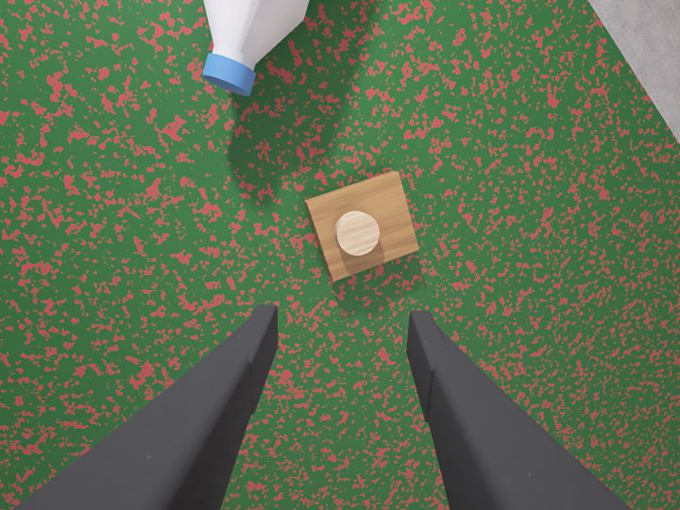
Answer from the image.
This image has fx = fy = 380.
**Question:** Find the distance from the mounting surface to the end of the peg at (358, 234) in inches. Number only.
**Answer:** 0.4

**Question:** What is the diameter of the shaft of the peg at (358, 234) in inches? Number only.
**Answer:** 1.3

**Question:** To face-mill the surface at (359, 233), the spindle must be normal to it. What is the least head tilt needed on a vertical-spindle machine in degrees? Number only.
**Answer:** 0

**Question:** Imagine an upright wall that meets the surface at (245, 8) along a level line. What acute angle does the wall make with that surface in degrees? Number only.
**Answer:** 60

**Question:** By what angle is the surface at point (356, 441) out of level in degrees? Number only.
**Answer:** 0

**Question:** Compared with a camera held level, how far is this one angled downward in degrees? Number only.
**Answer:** 73

